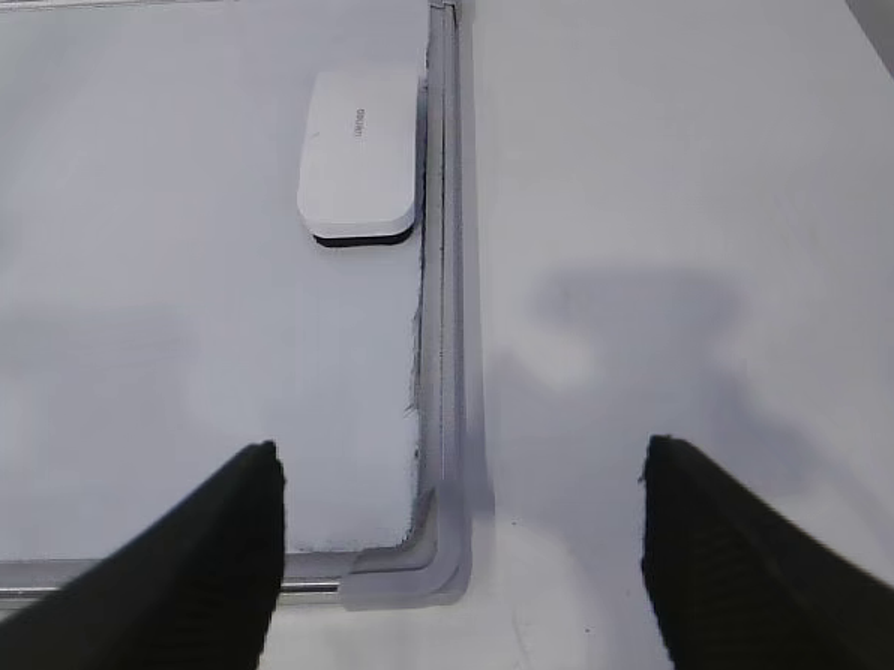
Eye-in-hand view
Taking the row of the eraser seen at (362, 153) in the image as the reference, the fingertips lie below it.
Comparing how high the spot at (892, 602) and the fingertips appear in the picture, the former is lower.
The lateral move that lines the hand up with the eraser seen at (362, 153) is 4.8 cm to the left.
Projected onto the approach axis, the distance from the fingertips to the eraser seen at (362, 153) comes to 31.0 cm.
